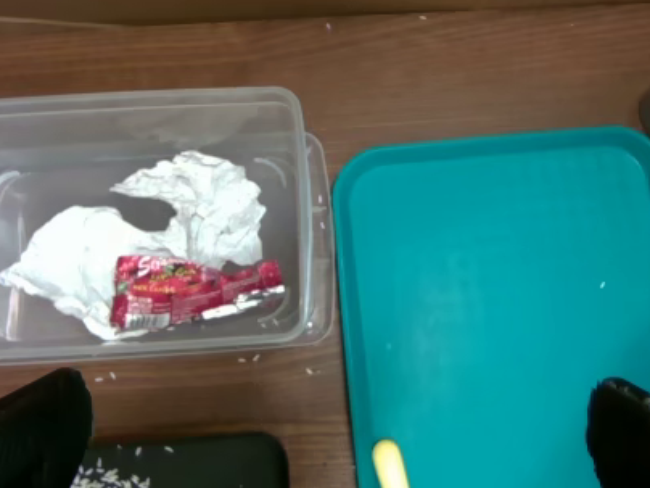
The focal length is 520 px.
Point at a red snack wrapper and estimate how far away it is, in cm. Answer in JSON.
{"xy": [172, 292], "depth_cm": 41.5}
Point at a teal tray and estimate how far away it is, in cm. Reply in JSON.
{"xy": [523, 292], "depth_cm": 45.0}
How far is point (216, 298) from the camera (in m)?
0.406
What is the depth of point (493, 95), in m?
0.501
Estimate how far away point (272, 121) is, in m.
0.422
